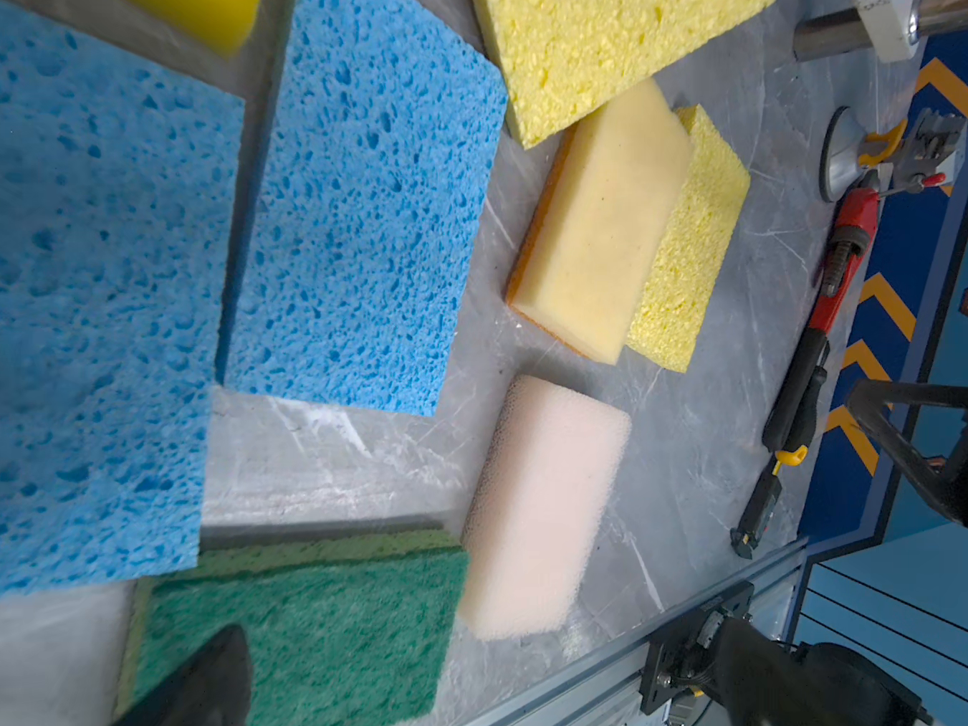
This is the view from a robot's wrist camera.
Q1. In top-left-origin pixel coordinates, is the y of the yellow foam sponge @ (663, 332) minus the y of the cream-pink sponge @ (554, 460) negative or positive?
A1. Negative.

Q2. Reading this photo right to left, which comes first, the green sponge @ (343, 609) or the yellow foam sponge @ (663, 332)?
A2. The yellow foam sponge.

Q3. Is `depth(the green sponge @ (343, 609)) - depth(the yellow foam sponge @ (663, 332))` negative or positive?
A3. Negative.

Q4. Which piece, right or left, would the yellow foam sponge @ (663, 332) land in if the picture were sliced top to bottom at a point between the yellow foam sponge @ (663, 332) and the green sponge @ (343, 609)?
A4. Right.

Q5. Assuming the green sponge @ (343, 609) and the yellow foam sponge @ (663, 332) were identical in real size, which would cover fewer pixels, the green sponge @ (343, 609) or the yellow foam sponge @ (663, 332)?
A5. The yellow foam sponge.

